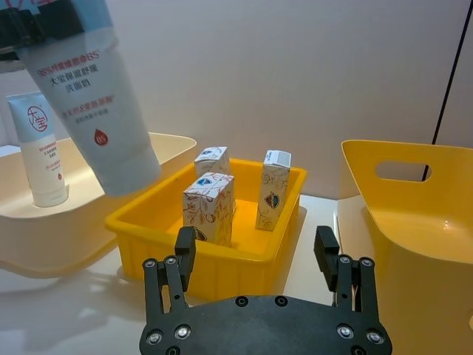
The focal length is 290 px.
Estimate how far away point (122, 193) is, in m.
0.227
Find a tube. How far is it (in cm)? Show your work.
Location: (32, 112)
Edges: (26, 93), (55, 204)
Span in the image = √((55 - 26)² + (204 - 93)²) = 115 px
True span ≈ 17.4 cm
Depth = focal length · true span / span in the image = 290 · 17.4 / 115 = 43.9 cm
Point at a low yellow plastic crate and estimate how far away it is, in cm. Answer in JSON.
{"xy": [253, 266], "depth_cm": 24.6}
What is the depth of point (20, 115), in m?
0.399
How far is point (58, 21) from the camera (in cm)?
17.5
